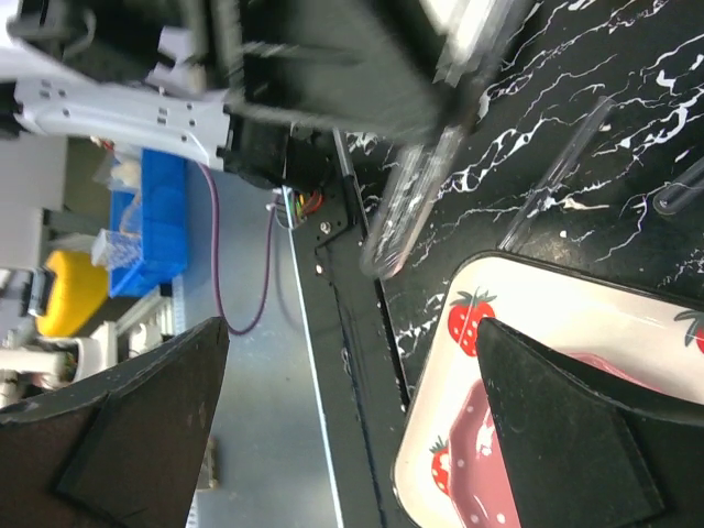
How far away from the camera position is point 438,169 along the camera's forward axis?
14.9 centimetres

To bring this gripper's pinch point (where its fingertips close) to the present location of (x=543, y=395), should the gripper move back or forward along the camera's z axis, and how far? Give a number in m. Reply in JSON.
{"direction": "back", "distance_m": 0.053}

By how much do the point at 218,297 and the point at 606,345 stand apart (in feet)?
1.866

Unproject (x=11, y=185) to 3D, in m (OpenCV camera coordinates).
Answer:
(-1.638, -0.396, 2.022)

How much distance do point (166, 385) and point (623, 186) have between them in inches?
13.91

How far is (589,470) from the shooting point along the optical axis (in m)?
0.078

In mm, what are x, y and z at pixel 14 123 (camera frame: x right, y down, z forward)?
(-325, -138, 406)

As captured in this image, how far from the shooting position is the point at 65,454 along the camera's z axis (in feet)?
0.216

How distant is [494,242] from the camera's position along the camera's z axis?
40.0 cm

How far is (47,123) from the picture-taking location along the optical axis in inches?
16.25

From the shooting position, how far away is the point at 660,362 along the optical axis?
0.296 metres

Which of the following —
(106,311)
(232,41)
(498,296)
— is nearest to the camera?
(232,41)

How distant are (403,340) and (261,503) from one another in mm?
325

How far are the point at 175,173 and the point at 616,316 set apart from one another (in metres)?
0.832

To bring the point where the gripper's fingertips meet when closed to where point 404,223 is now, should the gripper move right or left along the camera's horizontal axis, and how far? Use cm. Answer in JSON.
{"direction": "right", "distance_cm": 2.0}

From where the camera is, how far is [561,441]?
0.289 ft

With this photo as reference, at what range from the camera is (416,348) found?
444 mm

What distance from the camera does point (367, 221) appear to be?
1.697 ft

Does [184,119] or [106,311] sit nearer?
[184,119]

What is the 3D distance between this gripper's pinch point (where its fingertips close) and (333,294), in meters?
0.387

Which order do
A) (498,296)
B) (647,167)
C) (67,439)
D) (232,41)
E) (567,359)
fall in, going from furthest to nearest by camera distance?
(498,296) → (647,167) → (232,41) → (567,359) → (67,439)

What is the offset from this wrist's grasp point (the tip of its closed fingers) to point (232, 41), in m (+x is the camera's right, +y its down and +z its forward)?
(-0.043, -0.102, 0.006)

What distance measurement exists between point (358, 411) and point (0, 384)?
4.975 ft

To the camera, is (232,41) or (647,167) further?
(647,167)

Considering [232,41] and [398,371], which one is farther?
[398,371]

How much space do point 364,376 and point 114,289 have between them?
642 millimetres

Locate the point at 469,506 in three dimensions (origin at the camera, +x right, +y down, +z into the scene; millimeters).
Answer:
(95, 200, 360)
